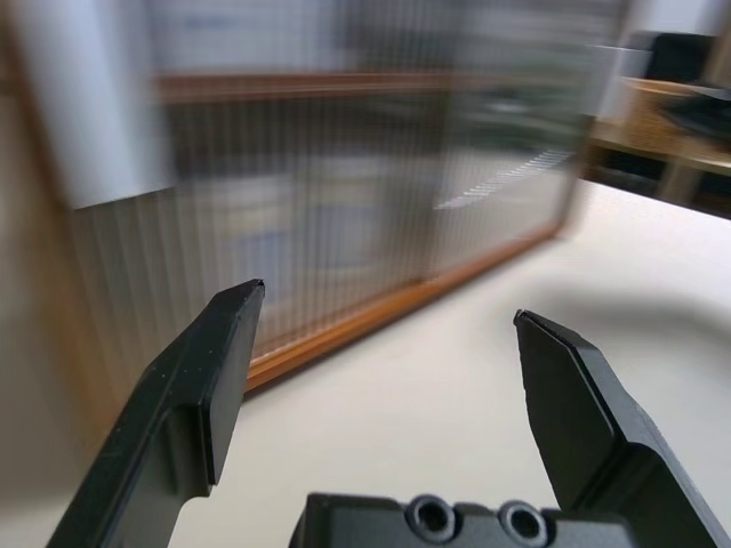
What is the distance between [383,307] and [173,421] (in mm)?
215

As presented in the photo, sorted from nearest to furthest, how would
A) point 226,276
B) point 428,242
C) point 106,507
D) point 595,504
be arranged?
point 106,507 → point 595,504 → point 226,276 → point 428,242

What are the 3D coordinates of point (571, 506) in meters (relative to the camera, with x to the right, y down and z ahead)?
(0.037, 0.041, 0.079)

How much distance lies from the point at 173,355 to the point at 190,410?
0.53 inches

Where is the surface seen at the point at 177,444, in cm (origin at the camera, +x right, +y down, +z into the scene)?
(-2.8, 2.5, 6.7)

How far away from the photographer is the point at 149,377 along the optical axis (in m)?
0.07

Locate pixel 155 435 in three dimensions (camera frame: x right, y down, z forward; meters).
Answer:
(-0.029, 0.022, 0.061)

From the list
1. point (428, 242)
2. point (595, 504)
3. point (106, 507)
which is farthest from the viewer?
point (428, 242)

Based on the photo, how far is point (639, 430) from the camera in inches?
2.74

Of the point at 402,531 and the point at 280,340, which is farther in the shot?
the point at 280,340

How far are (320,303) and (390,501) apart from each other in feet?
0.60

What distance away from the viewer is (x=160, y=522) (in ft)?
0.21

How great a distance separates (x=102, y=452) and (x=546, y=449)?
0.262 ft

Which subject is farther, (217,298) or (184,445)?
(217,298)

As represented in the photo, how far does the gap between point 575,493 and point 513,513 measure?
0.93 inches

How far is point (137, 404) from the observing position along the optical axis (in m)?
0.07

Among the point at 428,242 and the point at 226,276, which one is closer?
the point at 226,276

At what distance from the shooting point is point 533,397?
0.328ft

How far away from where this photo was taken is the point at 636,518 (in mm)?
69

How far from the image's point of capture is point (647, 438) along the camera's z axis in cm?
6.8

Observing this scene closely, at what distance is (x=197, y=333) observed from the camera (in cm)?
7.9

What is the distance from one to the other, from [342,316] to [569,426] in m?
0.18

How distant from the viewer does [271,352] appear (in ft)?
0.75
